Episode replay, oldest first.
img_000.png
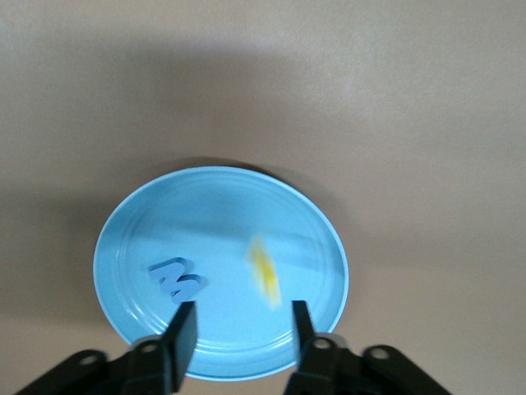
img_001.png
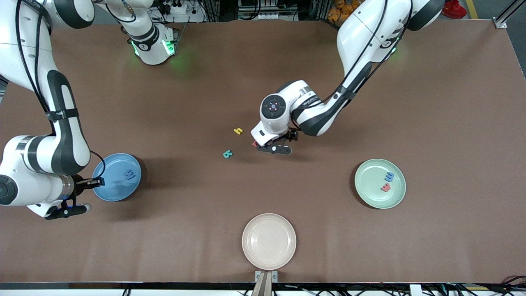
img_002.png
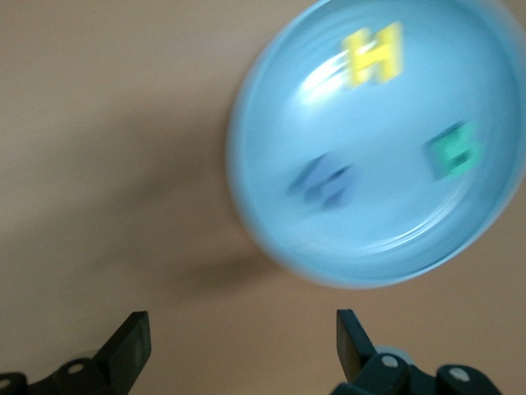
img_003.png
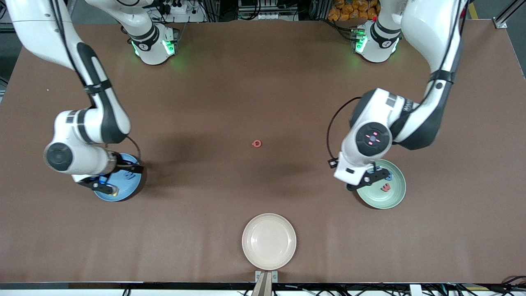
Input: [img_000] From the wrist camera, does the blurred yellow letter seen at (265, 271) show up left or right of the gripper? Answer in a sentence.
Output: Pretty sure it's right.
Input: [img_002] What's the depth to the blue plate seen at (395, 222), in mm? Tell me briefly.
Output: Depth: 242 mm.
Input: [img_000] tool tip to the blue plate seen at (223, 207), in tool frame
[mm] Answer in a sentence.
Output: Travel 20 mm to the left, 44 mm up and 86 mm forward.
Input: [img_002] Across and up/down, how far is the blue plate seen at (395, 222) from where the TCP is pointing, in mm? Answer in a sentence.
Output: Move 111 mm to the right and 32 mm up to align with the blue plate seen at (395, 222).
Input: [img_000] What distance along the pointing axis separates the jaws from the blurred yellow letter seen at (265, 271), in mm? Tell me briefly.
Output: Close to 101 mm.
